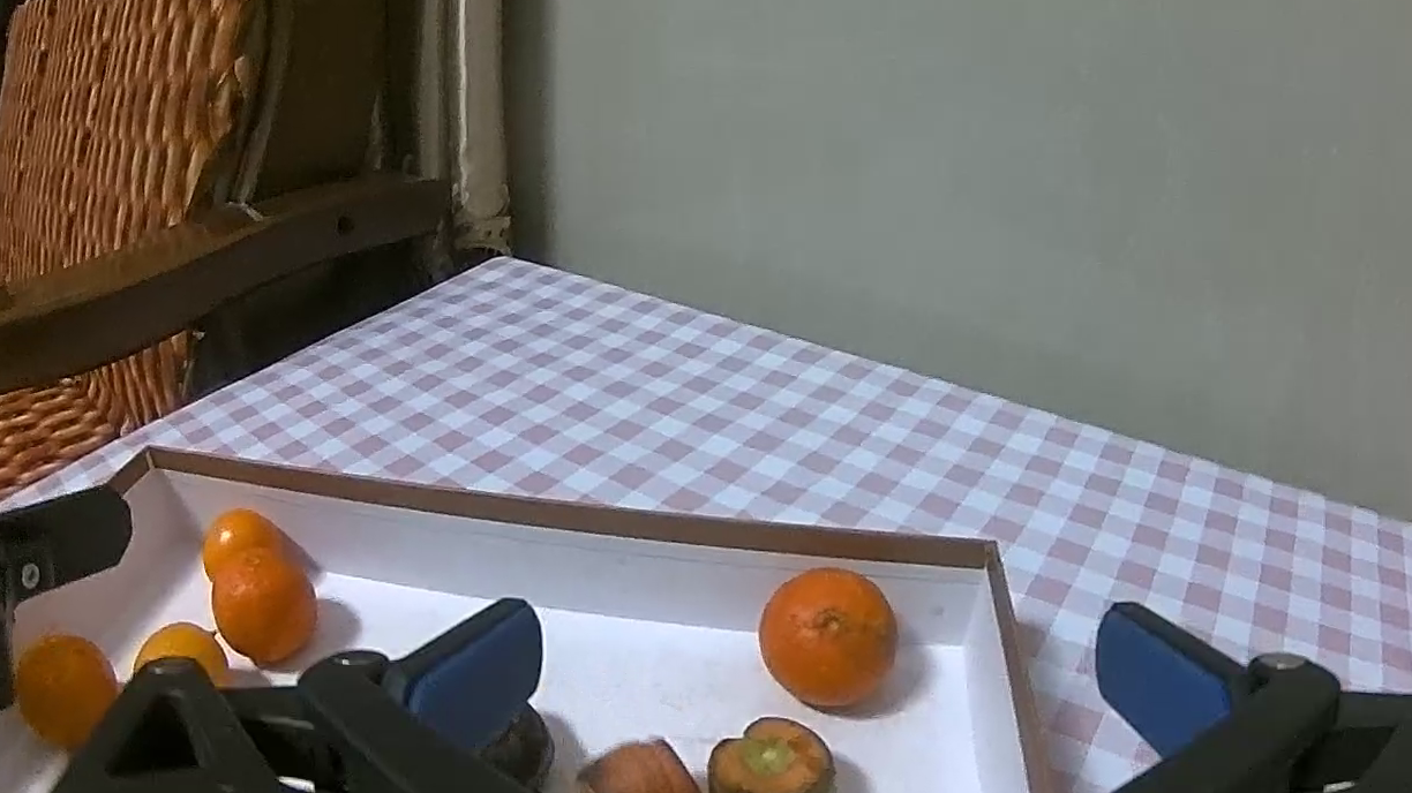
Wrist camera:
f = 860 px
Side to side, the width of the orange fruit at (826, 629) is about 1.6 inches.
